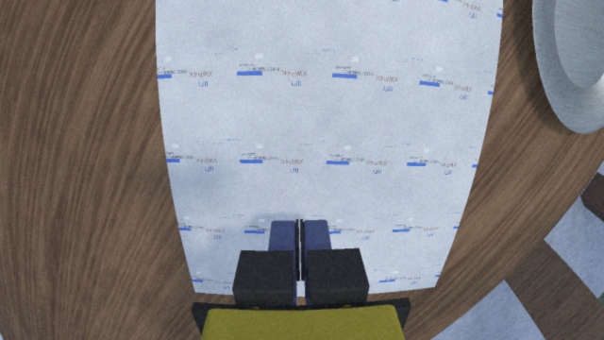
<question>Tell me the along-axis distance from the gripper's tips to the sheet of paper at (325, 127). Report lengths in mm.</question>
<answer>Approximately 31 millimetres</answer>
<question>Where do I need to move, side to side and up and down, to be pointing at the sheet of paper? Report lengths in mm.</question>
<answer>15 millimetres to the right, 54 millimetres up</answer>
<question>How far must the end effector travel sideways and vertically to aim directly at the spot at (448, 43)? Report lengths in mm.</question>
<answer>89 millimetres to the right, 108 millimetres up</answer>
<question>The gripper needs to line up with the plate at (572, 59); what side-to-side move does that take? Report lengths in mm.</question>
<answer>208 millimetres to the right</answer>
<question>Which way is the spot at (443, 31) from the fingertips, left or right, and how far? Report lengths in mm.</question>
<answer>85 millimetres to the right</answer>
<question>Should the end effector go left or right so it's aligned with the spot at (92, 3)?</question>
<answer>Left</answer>
<question>up or down, tool frame, gripper line to the plate, how far
Report lengths in mm.</question>
<answer>117 millimetres up</answer>
